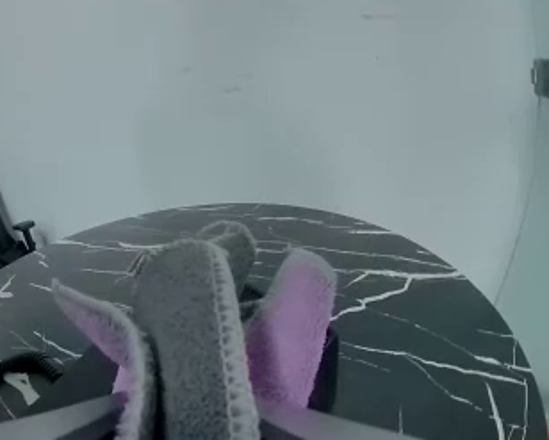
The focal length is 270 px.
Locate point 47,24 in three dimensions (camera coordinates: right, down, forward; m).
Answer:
(-0.788, -0.828, 0.702)

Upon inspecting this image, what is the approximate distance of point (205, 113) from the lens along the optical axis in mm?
747

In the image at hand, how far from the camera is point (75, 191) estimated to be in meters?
0.913

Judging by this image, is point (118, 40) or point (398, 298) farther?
point (118, 40)

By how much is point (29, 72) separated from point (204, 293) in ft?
4.528

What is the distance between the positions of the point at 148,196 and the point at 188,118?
30.1 centimetres

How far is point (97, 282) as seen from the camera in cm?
32.5

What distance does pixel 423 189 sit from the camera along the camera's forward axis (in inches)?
27.64

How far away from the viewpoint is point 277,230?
1.621ft

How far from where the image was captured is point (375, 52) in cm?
62.7

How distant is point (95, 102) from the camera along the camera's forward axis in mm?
788

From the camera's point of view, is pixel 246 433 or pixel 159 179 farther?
pixel 159 179

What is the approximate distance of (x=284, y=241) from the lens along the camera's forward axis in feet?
1.484

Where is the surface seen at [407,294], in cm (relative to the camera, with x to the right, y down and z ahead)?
(15.6, 8.0, 31.0)

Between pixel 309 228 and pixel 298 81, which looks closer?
pixel 309 228

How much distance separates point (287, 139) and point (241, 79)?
0.203m
